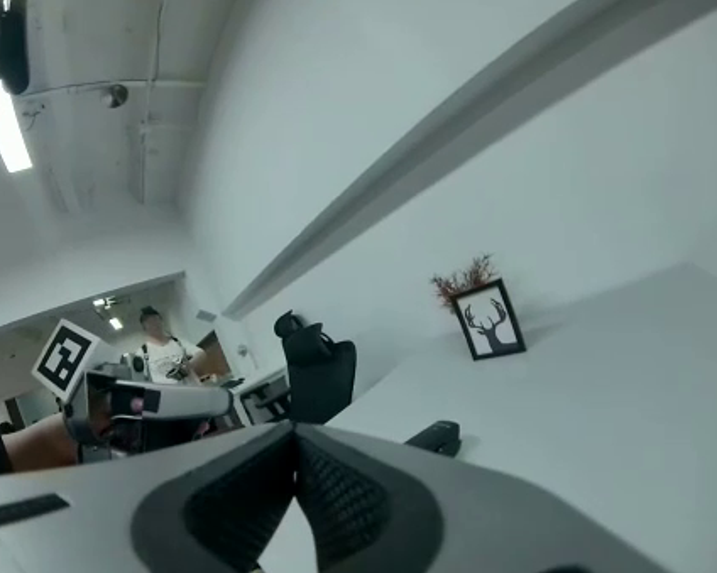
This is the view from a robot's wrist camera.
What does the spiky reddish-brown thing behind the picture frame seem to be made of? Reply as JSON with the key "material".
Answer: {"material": "dried or artificial plant stems"}
How far back from the lens is the spot @ (433,436)? Round it. Reply in plain English.
Answer: The spot @ (433,436) sits 36 centimetres from the camera.
Find the real distance, not the image one, between the spot @ (433,436) and the surface at (545,254). Round it. Reply in plain English.
Answer: Between the spot @ (433,436) and the surface at (545,254), the distance is 68 centimetres.
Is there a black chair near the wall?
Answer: Yes, there is a black chair with a headrest near the wall.
distance from camera to the surface at (117,220)? Round it. Reply in plain English.
Answer: The camera's distance to the surface at (117,220) comes out to 187 centimetres.
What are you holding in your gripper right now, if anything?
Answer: My gripper isn't holding anything.
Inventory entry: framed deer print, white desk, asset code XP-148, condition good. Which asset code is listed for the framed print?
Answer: The asset code listed for the framed print is XP-148.
